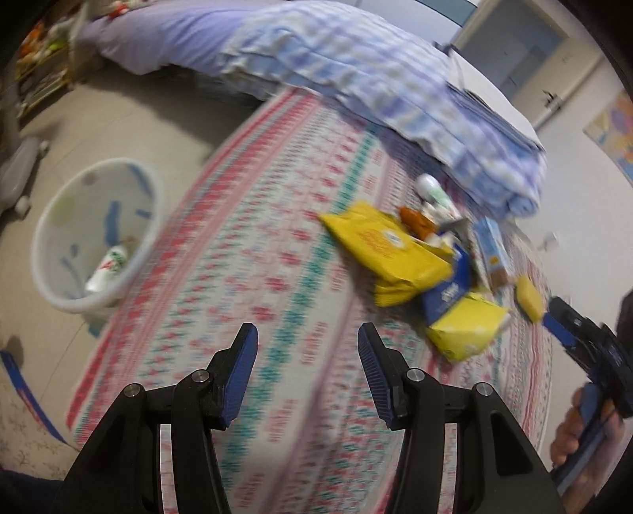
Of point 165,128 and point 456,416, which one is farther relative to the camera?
point 165,128

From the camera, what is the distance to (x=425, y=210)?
328 millimetres

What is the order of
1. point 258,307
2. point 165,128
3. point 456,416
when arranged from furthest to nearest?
point 165,128
point 258,307
point 456,416

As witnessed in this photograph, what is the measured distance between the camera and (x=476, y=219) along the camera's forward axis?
0.388 m

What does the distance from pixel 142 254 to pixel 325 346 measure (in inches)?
7.63

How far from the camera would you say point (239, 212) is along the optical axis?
0.241 metres

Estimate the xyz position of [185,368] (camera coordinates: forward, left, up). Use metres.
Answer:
(0.181, 0.105, -0.083)

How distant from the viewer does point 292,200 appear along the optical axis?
0.877ft

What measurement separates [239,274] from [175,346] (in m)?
0.087

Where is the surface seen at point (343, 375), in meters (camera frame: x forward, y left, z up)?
(0.225, -0.031, -0.102)

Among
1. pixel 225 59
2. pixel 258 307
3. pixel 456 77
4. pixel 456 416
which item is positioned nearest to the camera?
pixel 456 416

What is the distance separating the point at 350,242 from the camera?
246 millimetres

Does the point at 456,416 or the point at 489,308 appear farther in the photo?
the point at 489,308

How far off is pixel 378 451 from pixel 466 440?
208 millimetres

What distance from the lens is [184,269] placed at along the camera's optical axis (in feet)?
0.679

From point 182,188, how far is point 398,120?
553 millimetres

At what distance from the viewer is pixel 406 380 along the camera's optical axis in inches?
2.65

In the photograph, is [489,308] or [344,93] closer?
[489,308]

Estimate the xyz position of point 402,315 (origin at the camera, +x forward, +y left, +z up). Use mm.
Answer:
(265, -100, -53)

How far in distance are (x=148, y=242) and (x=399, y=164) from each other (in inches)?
14.39

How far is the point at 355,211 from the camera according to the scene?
0.911 ft

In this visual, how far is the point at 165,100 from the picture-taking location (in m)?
0.682

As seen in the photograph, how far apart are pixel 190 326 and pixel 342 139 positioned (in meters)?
0.317
